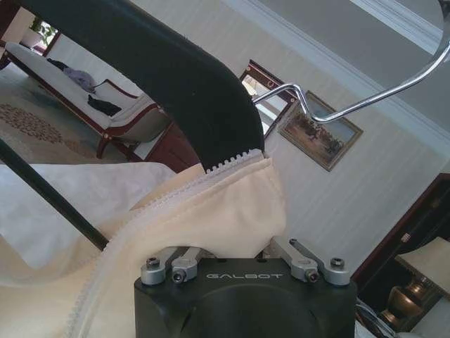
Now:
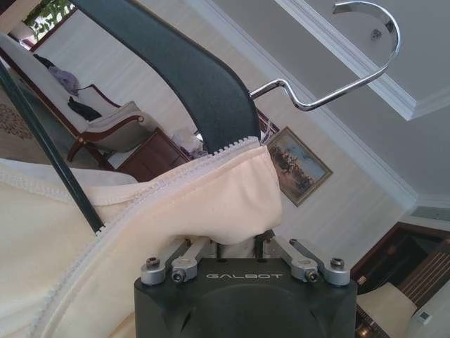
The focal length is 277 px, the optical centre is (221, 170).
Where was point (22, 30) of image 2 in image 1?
[31, 37]
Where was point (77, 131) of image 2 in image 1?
[101, 127]
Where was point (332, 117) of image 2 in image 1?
[356, 73]
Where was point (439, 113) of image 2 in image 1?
out of view
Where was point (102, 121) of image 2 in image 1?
[123, 114]
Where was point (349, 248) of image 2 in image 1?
[389, 206]
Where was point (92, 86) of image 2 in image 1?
[107, 81]
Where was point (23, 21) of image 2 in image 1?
[30, 27]
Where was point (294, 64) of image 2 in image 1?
[309, 22]
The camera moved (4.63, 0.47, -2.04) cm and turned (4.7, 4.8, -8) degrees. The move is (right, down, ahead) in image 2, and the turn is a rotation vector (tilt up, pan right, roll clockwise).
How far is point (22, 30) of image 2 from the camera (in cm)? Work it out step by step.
Same point in image 1: (31, 37)
Lens distortion: small
With the camera's turn undone = (31, 37) rotated by (-4.7, -4.8, 8) degrees = (23, 30)
Disparity in x = 23 - 22 = 1 px, too small to triangulate
Depth ≈ 467.3 cm
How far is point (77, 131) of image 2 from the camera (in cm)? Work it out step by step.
Same point in image 1: (101, 127)
Lens distortion: small
With the camera's turn undone = (101, 127) rotated by (-4.7, -4.8, 8) degrees = (80, 130)
Disparity in x = 80 - 77 = 3 px, too small to triangulate
Depth ≈ 281.8 cm
